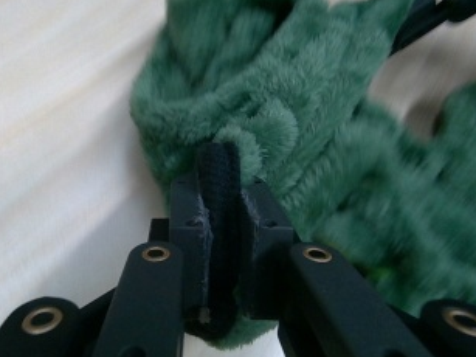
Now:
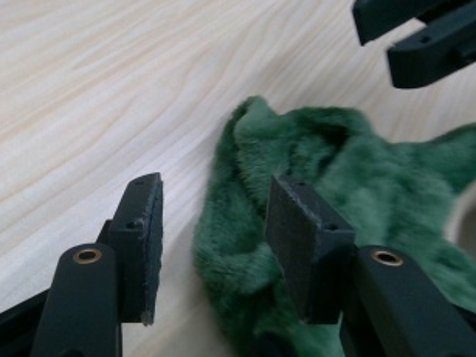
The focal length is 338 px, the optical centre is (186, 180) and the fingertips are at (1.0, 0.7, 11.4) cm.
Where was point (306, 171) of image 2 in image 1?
[243, 45]
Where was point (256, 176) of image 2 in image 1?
[194, 56]
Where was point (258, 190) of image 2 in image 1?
[193, 68]
